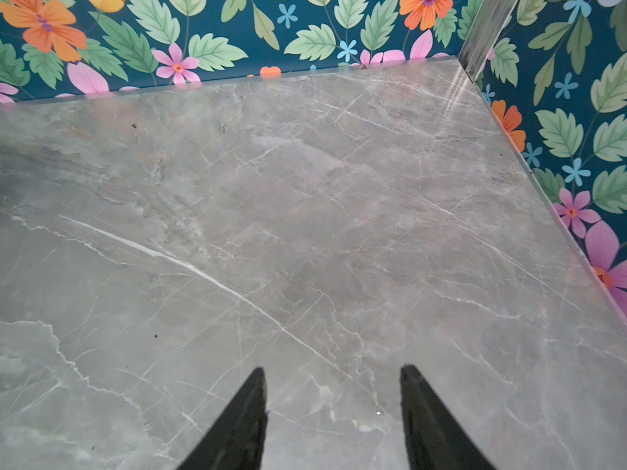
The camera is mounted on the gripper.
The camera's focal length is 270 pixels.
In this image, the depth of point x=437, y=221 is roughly 0.30 m.
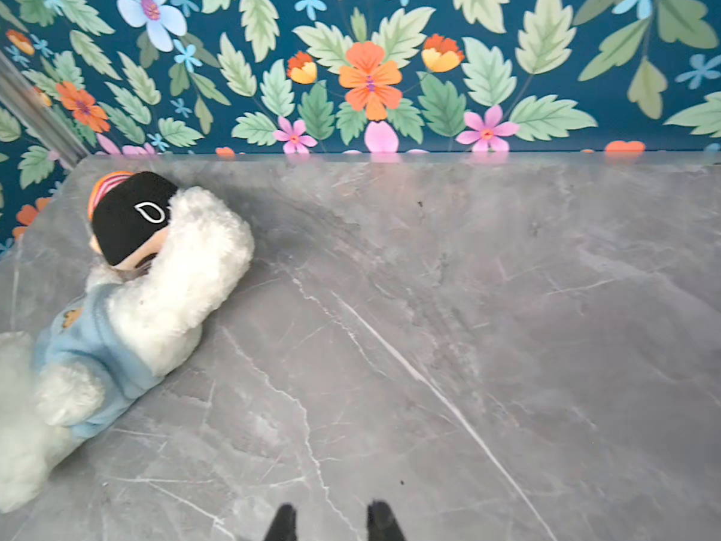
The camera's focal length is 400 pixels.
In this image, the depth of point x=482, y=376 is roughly 0.32 m.
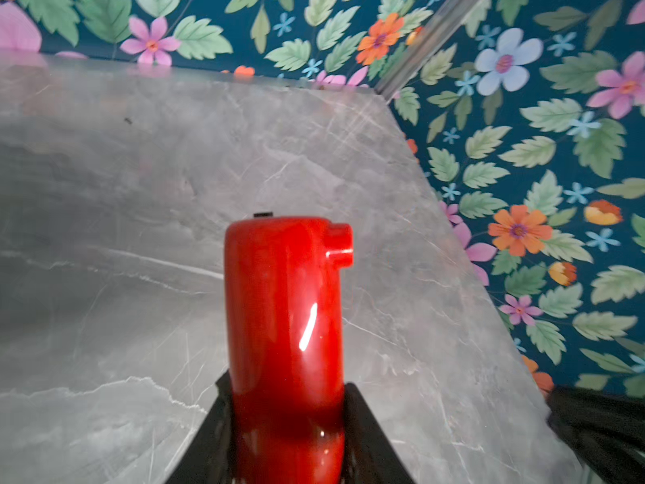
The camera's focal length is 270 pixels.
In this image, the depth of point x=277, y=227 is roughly 0.07 m.
